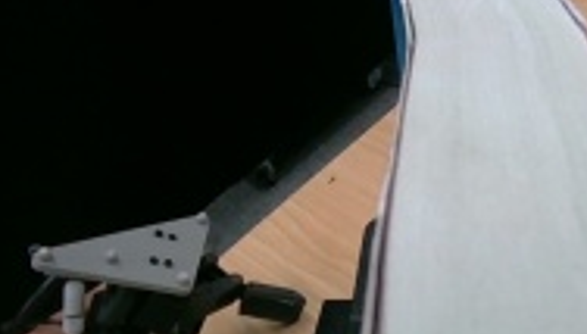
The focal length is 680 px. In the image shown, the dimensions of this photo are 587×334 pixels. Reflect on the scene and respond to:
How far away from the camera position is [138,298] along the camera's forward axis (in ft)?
1.25

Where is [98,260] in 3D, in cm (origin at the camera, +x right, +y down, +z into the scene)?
(-9.8, 4.9, 37.1)

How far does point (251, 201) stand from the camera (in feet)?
5.92

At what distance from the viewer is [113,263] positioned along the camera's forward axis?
371 mm

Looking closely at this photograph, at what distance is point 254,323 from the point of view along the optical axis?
1.576 ft

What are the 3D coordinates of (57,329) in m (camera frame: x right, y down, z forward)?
(-0.124, 0.088, 0.387)

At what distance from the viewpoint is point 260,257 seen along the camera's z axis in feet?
1.76

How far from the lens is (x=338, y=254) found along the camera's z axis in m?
0.49

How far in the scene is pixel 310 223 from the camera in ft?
1.75

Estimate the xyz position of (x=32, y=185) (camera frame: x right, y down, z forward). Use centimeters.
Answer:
(-48.0, 4.0, 139.1)

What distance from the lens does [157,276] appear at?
375 millimetres

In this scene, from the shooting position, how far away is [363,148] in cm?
57.6
